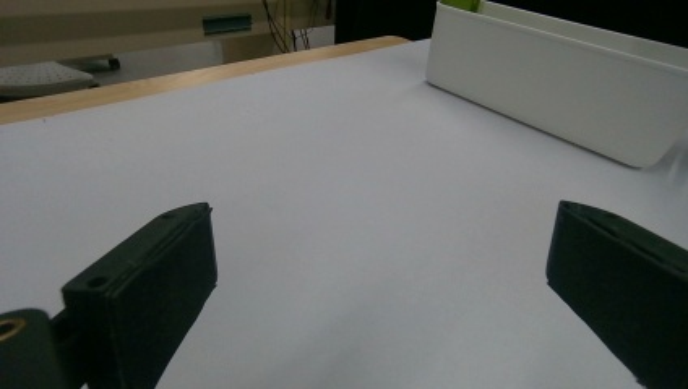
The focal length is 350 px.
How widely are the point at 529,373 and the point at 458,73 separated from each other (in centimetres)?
34.1

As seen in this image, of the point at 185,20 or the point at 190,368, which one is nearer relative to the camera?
the point at 190,368

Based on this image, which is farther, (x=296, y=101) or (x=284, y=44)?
(x=284, y=44)

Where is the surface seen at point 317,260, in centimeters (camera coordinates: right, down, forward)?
(-1.7, 4.0, 21.3)

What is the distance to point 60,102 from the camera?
0.361 metres

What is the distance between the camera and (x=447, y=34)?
15.96 inches

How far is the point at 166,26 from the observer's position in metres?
1.286

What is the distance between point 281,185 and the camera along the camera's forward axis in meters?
0.266

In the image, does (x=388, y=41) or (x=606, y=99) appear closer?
(x=606, y=99)

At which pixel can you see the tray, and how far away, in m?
(560, 80), 0.345 m

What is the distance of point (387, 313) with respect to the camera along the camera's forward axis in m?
0.189

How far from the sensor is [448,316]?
191 millimetres

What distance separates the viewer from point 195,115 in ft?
1.094

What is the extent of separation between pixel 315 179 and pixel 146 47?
52.46 inches

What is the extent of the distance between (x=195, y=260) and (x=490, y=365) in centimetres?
15.5

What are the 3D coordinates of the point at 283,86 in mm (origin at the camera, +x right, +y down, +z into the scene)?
(-71, -125, 408)

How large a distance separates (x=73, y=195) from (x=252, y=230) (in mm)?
125

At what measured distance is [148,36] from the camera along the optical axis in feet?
4.140
